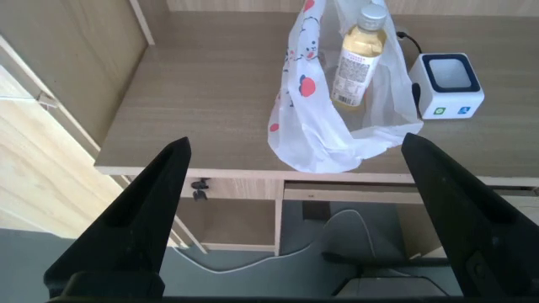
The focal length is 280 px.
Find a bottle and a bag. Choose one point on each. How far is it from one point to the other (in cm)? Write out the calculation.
Bottle: at (365, 37), depth: about 41.7 cm
Bag: at (313, 142), depth: about 39.5 cm
Gap in the image plane: about 17.9 cm
Depth gap = 41.7 - 39.5 = 2.2 cm
Distance = sqrt(gap in the image plane^2 + depth gap^2) = sqrt(17.9^2 + 2.2^2) = 18.0 cm
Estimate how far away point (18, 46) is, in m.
0.36
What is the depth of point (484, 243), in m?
0.08
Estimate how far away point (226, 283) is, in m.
1.02
